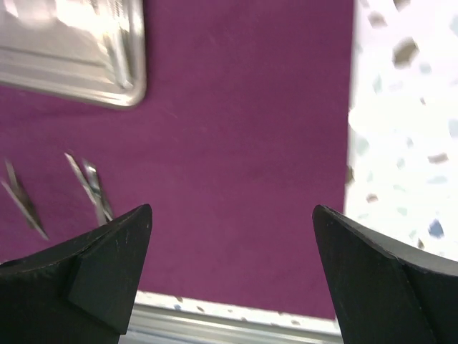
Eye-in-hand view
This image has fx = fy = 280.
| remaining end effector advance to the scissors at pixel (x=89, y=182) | 14.4 centimeters |
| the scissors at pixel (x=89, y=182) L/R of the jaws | left |
